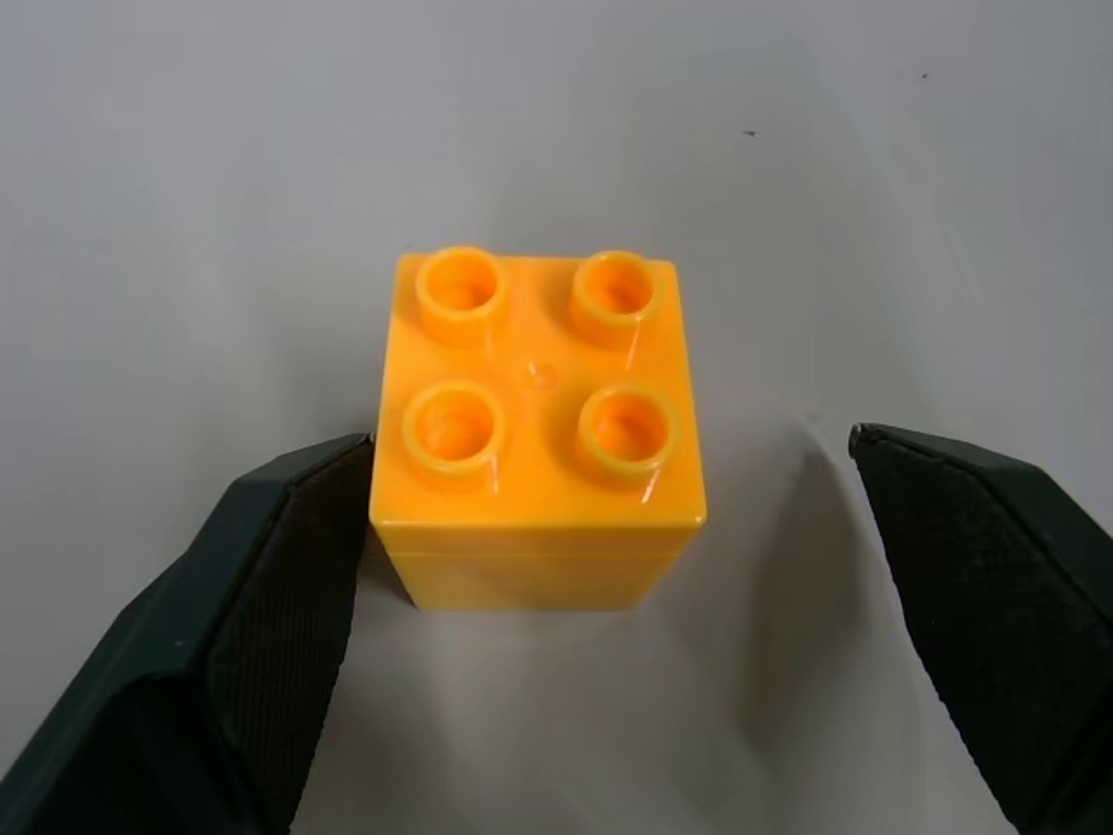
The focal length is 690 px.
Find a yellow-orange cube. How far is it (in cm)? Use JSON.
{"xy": [541, 427], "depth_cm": 7.5}
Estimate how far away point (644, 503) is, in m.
0.073
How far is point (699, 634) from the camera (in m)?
0.099
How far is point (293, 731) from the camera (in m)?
0.069
